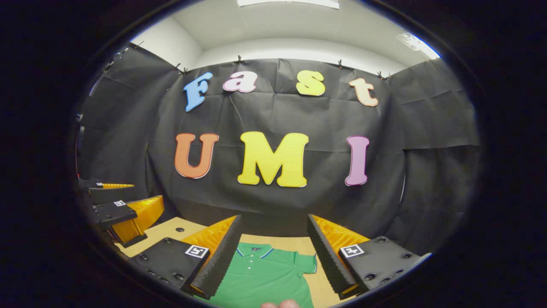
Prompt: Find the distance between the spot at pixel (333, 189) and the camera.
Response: 66.1 centimeters.

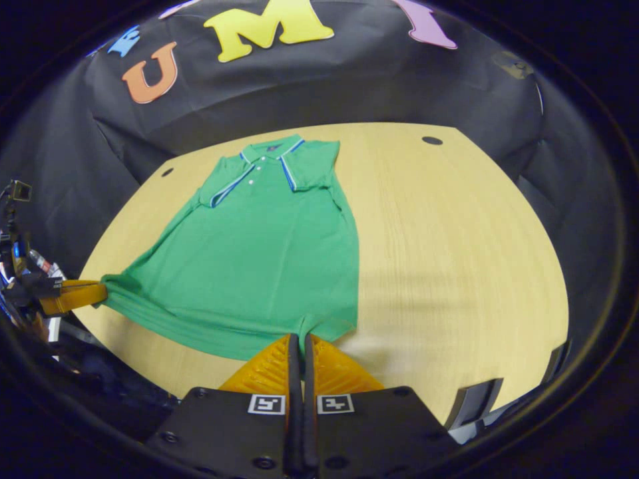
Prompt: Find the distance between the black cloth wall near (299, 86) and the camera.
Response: 46.5 centimeters.

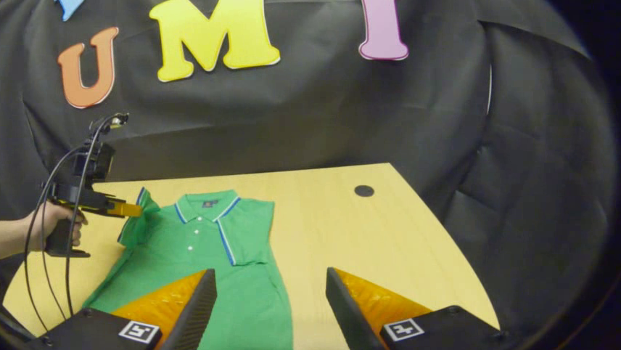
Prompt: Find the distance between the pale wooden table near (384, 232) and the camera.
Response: 47.6 centimeters.

